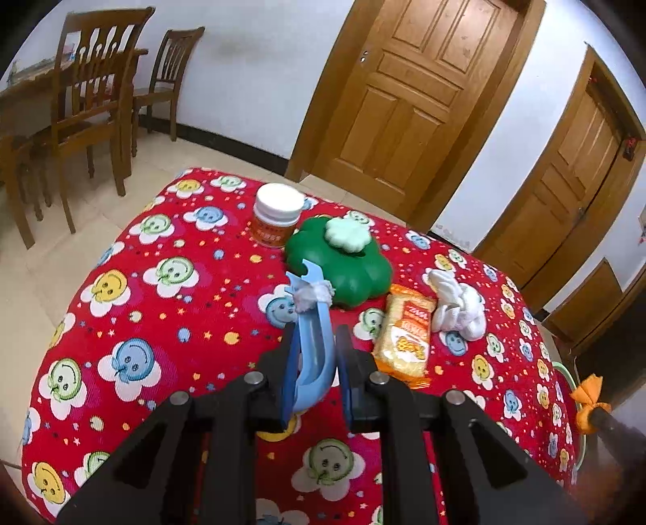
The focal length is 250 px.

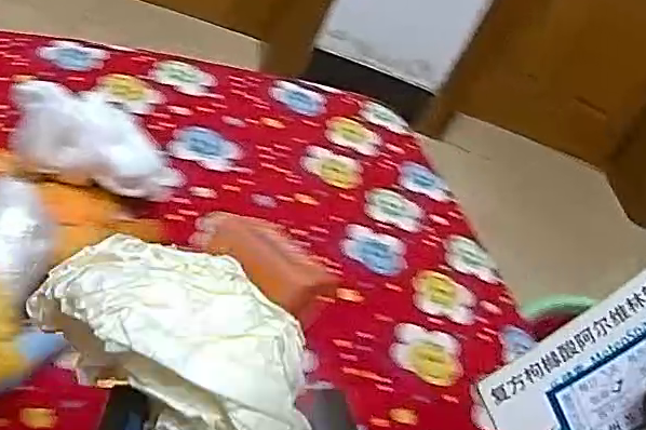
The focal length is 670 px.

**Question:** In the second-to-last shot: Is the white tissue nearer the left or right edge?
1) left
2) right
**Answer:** 2)

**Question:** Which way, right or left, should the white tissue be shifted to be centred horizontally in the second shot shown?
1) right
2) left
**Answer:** 1)

